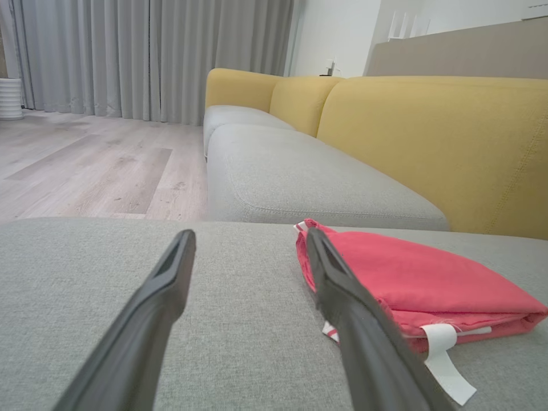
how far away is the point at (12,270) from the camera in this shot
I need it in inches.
Around 9.3 in.

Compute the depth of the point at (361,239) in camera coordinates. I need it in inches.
Around 11.8 in.

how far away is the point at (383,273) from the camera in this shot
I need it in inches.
Around 10.5 in.

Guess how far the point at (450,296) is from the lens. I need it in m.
Around 0.246 m.

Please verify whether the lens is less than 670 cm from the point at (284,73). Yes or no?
Yes.

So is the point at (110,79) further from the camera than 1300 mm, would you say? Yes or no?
Yes.

